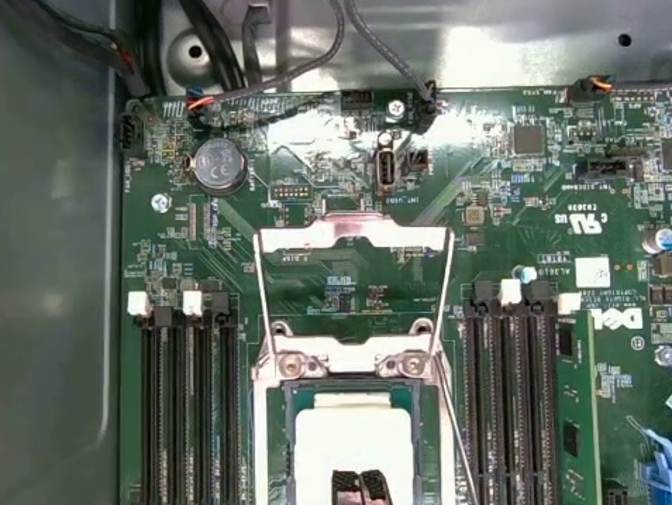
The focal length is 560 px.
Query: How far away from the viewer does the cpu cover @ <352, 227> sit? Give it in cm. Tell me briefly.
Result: Looks like 16.6 centimeters.
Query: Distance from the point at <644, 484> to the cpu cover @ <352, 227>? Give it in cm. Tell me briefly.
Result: Around 15.2 centimeters, point to point.
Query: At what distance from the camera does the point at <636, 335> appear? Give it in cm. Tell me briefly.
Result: Somewhere near 21.4 centimeters.
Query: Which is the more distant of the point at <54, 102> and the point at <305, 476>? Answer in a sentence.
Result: The point at <305, 476> is farther.
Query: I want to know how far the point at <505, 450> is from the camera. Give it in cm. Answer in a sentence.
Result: The camera is 20.8 centimeters from the point at <505, 450>.
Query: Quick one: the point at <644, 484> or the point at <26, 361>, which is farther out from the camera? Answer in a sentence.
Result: The point at <644, 484> is more distant.
